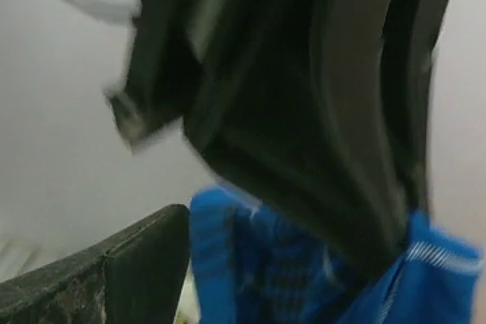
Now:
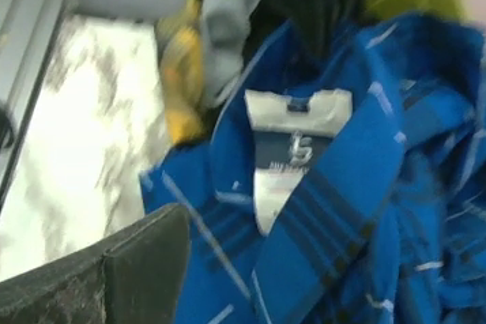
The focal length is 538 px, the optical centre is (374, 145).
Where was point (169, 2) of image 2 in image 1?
hidden
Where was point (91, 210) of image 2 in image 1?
out of view
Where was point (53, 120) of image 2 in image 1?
out of view
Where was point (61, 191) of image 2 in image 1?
out of view
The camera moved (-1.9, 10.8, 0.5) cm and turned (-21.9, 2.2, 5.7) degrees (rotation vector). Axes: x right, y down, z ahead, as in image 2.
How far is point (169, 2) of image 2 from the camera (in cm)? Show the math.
In image 1: hidden, so can't triangulate
Estimated depth ≈ 65.5 cm
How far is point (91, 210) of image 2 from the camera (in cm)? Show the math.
In image 1: out of view, so can't triangulate
Estimated depth ≈ 49.2 cm
